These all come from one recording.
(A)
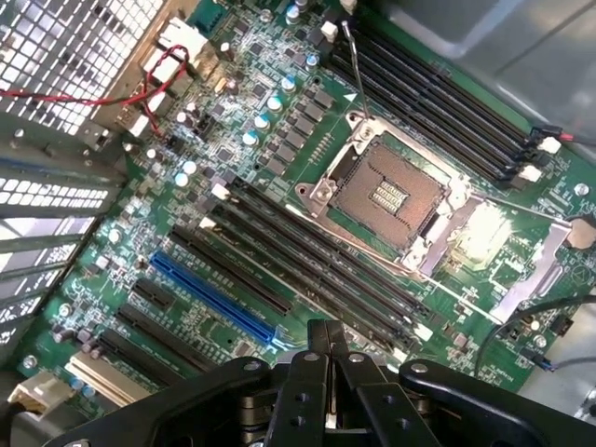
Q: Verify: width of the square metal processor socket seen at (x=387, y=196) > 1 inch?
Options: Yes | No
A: Yes
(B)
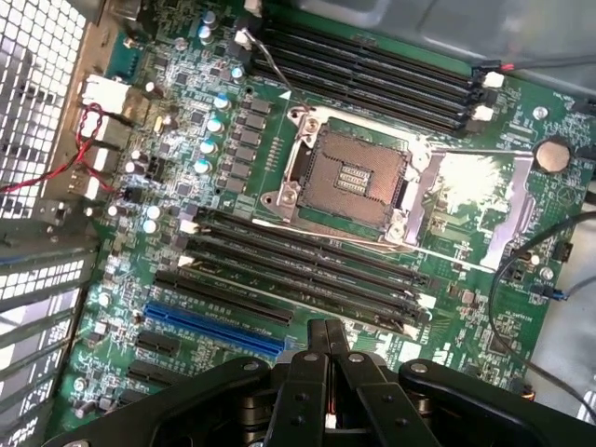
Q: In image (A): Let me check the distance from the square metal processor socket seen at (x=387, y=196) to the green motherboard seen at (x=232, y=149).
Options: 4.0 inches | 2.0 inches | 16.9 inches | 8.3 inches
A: 4.0 inches
